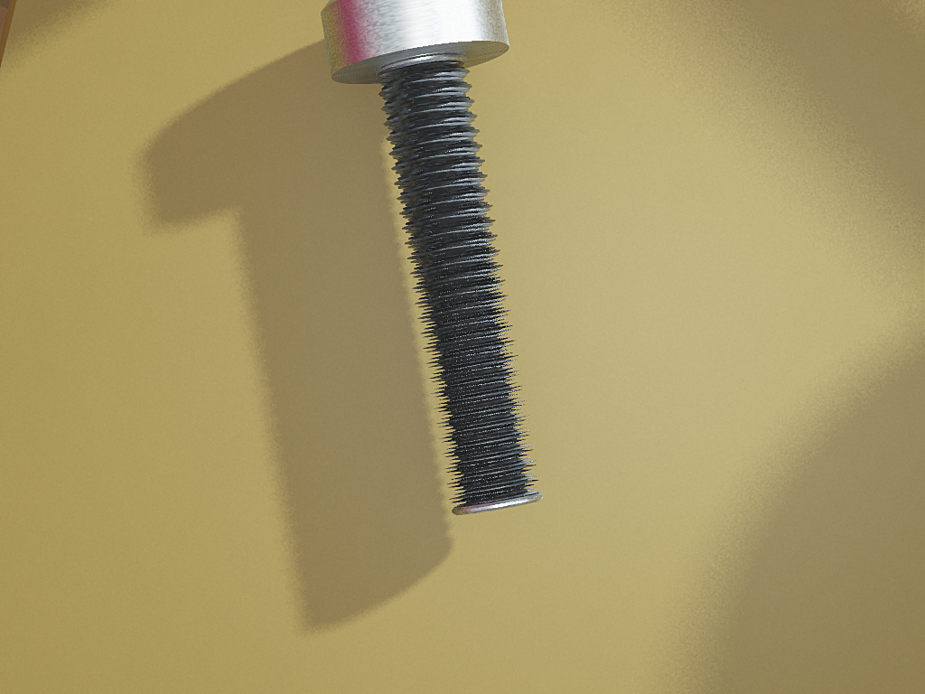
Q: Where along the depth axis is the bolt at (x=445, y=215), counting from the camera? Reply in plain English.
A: 43 centimetres from the camera.
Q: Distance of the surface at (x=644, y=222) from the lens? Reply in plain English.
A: Close to 45 centimetres.
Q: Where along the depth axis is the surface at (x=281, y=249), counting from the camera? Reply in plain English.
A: Around 45 centimetres.
